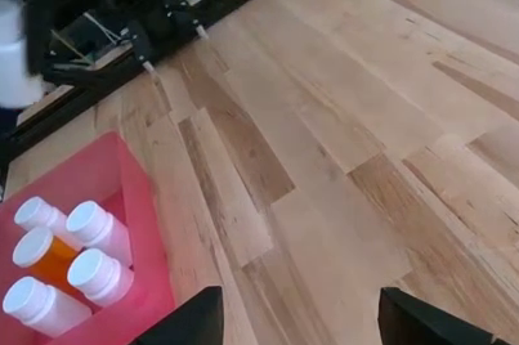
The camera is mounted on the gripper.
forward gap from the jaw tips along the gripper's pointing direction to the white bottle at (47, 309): 225 mm
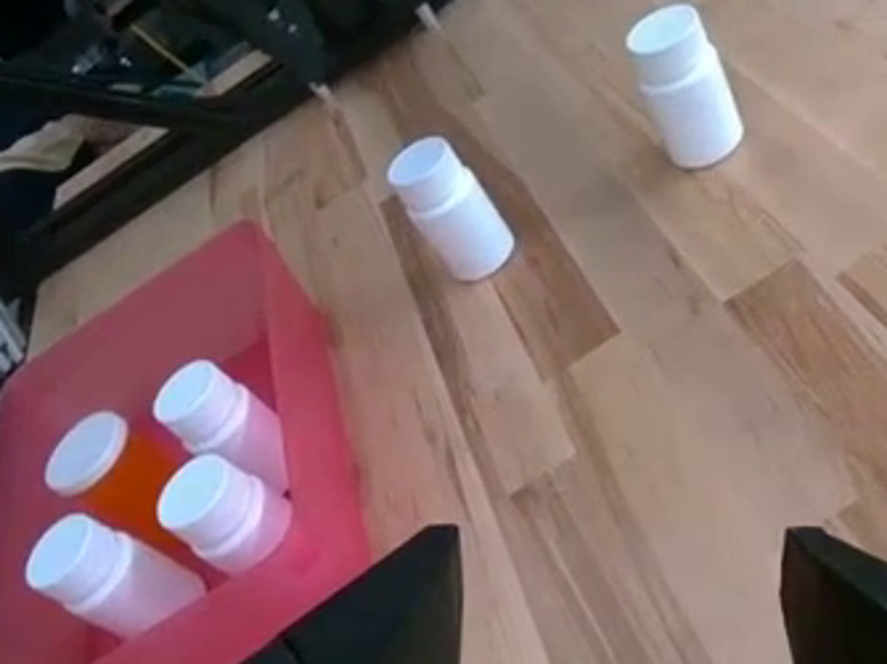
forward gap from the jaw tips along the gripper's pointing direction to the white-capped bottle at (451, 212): 350 mm
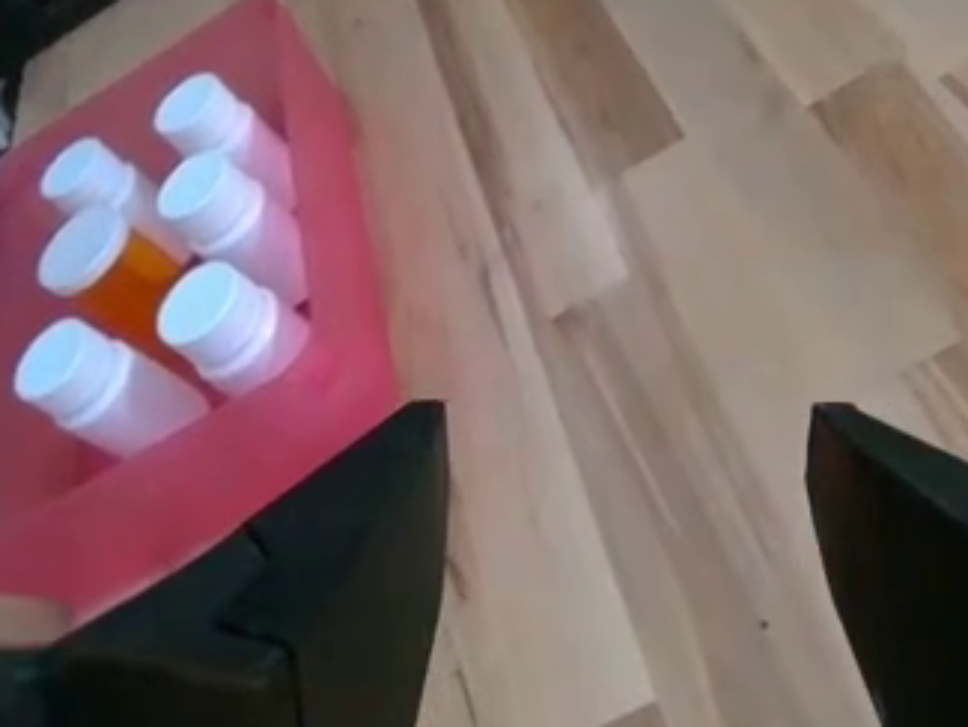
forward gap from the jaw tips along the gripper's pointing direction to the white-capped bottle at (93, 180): 336 mm
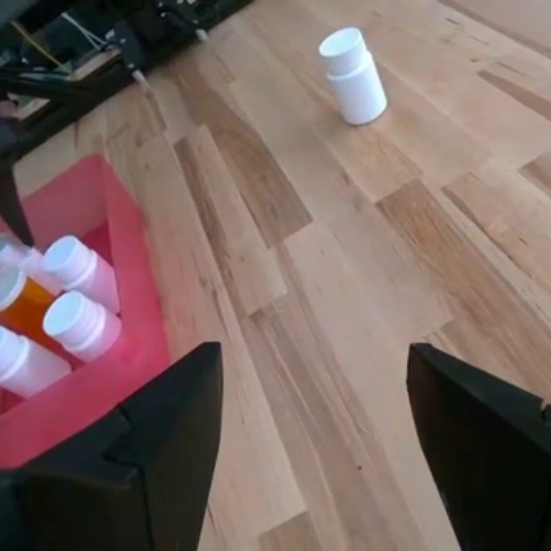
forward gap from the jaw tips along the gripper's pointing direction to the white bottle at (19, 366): 227 mm
